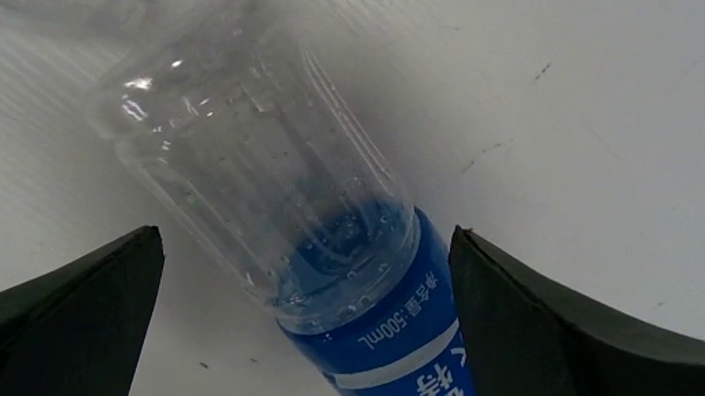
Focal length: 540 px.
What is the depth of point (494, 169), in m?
0.22
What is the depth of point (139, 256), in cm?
12.9
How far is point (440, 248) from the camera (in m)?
0.18
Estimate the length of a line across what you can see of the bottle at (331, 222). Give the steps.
Real size ≈ 7.8 cm
Edges: (241, 284), (397, 178)
Size in pixels = √((397 - 241)² + (284 - 178)²) = 189 px
